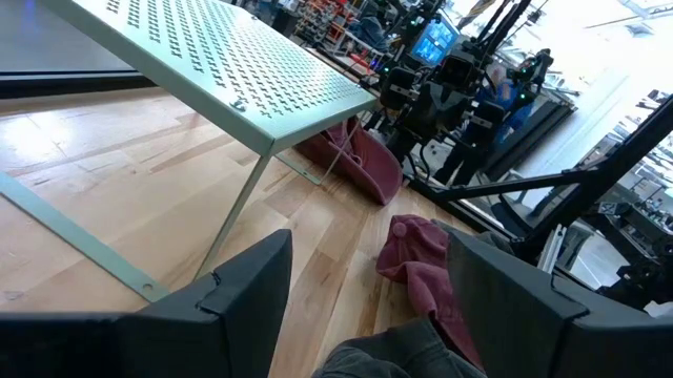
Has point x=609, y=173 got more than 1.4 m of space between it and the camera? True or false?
False
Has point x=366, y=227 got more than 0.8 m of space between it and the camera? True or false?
False
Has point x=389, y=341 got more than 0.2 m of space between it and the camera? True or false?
True
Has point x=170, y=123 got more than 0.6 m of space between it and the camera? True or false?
False
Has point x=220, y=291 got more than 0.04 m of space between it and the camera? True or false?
True
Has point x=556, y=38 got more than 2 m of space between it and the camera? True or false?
True
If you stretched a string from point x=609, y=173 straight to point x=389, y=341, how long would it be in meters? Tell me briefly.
I'd say 0.636 m.
